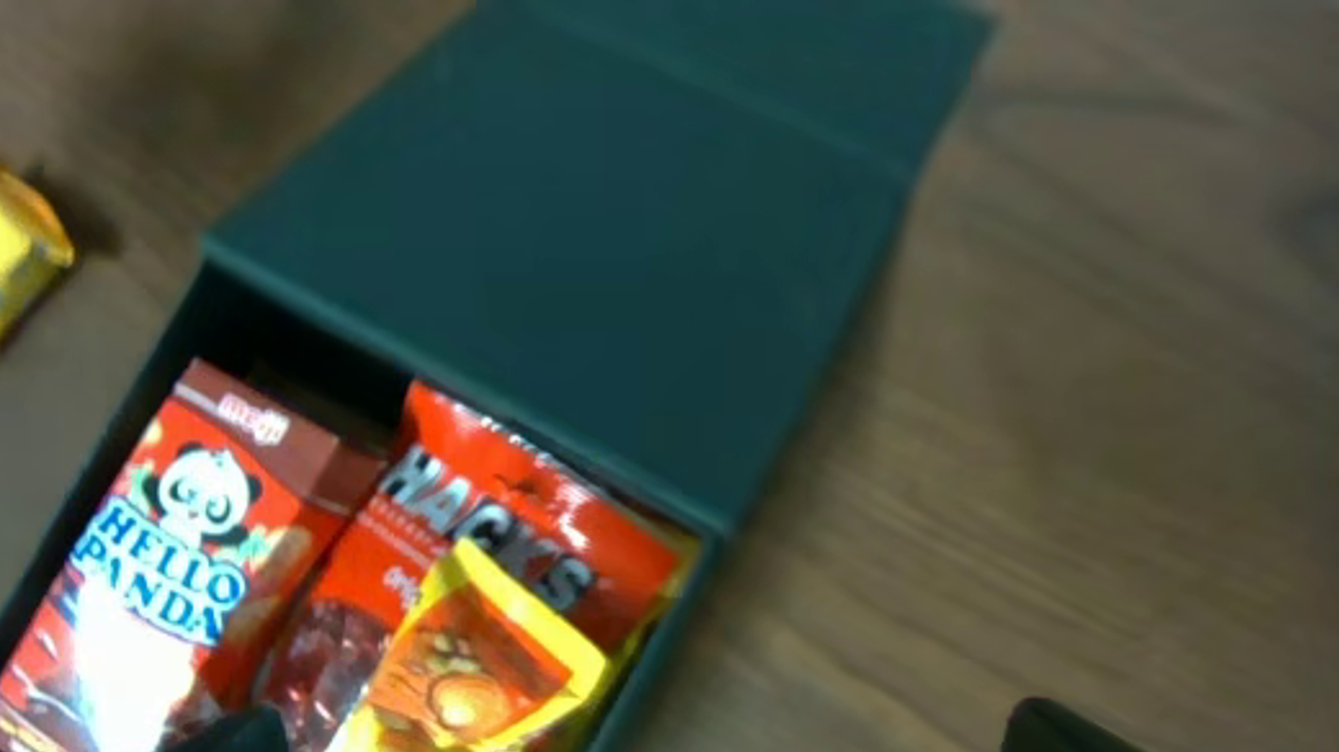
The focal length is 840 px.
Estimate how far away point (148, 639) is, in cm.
26.2
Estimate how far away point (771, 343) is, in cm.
28.5
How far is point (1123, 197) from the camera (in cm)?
33.0
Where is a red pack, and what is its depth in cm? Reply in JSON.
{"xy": [238, 490], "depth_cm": 26.6}
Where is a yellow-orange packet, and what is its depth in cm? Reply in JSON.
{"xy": [490, 670], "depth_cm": 24.4}
